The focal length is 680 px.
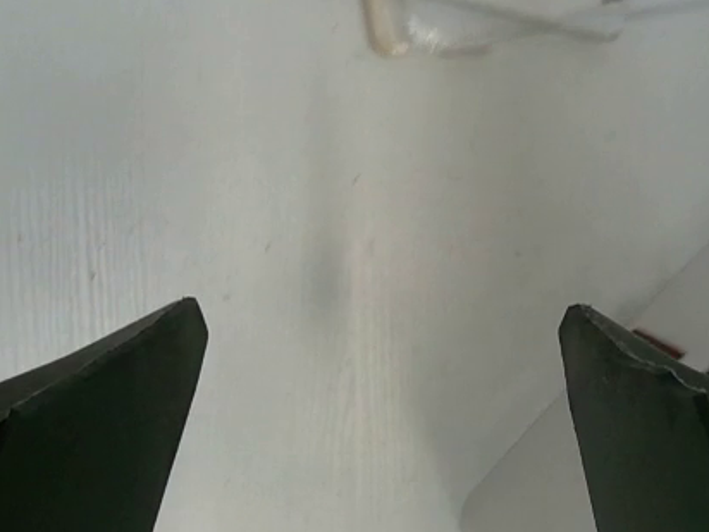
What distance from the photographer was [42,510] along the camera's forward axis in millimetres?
90

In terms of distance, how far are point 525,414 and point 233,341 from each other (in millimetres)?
167

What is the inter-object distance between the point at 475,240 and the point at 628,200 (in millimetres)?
96

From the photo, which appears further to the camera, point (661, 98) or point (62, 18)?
point (661, 98)

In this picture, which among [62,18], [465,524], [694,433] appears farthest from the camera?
[465,524]

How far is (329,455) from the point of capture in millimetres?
365

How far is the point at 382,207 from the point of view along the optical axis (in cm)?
36.1

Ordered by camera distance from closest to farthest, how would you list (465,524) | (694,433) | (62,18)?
(694,433) < (62,18) < (465,524)

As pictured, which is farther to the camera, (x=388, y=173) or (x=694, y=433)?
(x=388, y=173)

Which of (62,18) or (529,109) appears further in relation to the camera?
(529,109)

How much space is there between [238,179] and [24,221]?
104 millimetres

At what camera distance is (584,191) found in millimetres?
375

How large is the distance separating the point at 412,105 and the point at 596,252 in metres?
0.135

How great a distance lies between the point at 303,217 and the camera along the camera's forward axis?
14.03 inches

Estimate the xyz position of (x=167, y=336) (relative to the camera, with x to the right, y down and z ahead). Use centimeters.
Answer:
(-3.5, 1.3, 13.2)

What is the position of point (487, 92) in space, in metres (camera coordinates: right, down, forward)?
(0.074, -0.096, 0.365)

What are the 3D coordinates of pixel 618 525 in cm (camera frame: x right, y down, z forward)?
(4.4, 4.4, 11.1)

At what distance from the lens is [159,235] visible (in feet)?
1.141

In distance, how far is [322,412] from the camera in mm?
363

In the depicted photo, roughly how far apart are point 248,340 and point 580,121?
0.220 meters

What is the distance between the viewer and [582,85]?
371 mm

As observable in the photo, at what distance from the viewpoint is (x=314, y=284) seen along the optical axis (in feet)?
1.177
